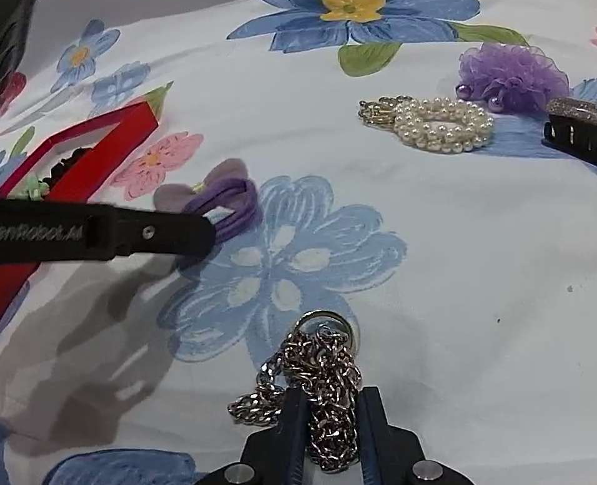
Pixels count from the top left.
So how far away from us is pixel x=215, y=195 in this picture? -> ~18.9 cm
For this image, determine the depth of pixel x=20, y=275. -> ~22.5 cm
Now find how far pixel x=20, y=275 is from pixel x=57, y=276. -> ~4.2 cm
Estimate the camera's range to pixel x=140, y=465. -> ~9.5 cm
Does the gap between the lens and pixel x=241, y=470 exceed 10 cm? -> no
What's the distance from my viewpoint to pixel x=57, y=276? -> ~21.8 cm
